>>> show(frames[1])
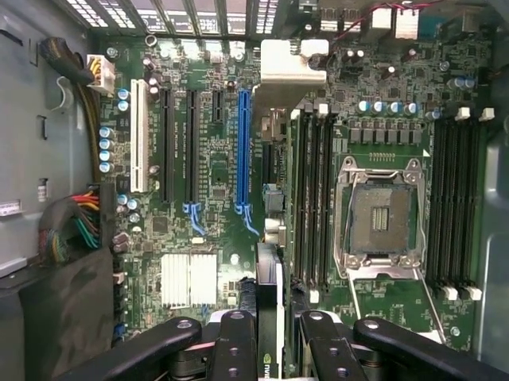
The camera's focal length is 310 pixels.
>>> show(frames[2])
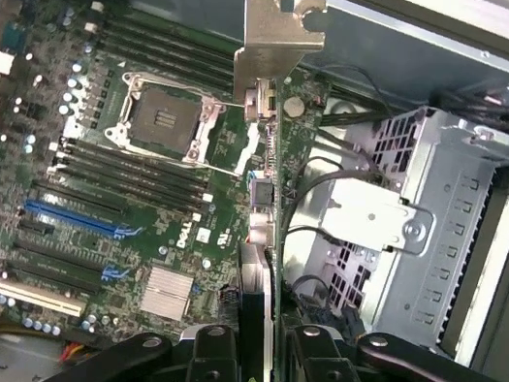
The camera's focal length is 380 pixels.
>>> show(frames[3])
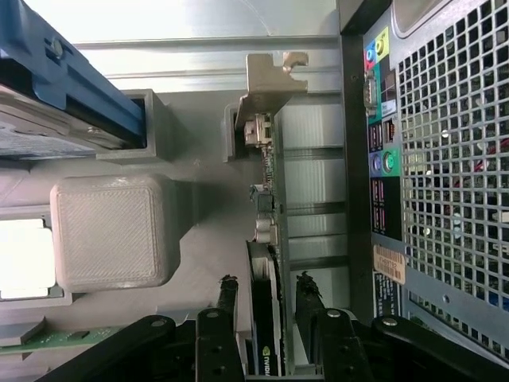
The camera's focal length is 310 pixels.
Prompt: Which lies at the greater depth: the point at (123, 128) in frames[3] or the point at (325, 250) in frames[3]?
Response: The point at (325, 250) in frames[3].

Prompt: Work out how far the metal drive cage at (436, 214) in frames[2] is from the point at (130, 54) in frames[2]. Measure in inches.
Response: 12.0 in.

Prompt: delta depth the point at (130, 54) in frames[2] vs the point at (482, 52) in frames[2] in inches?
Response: 4.8 in.

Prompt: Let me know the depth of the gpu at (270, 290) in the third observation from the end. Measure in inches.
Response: 5.1 in.

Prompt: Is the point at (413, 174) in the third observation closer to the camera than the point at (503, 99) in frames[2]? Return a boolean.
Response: True

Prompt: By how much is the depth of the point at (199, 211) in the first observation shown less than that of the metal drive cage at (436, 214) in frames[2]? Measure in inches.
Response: 2.0 in.

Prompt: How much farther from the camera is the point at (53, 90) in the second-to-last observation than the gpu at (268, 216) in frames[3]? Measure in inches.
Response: 8.2 in.

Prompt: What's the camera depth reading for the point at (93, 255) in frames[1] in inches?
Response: 8.2 in.

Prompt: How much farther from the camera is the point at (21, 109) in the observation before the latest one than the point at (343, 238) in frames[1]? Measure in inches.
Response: 3.4 in.

